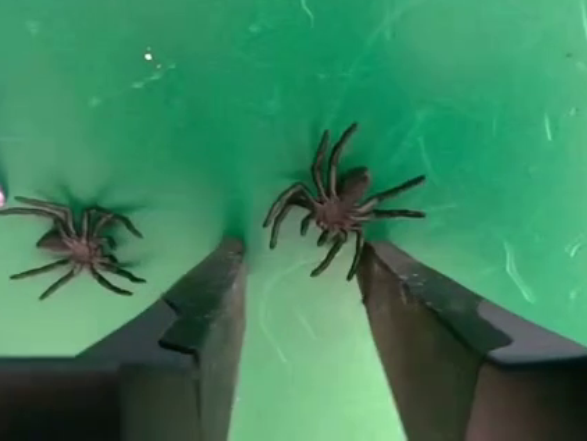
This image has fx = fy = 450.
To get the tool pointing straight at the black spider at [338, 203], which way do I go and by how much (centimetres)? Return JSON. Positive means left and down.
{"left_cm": -0.4, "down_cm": -1.8}
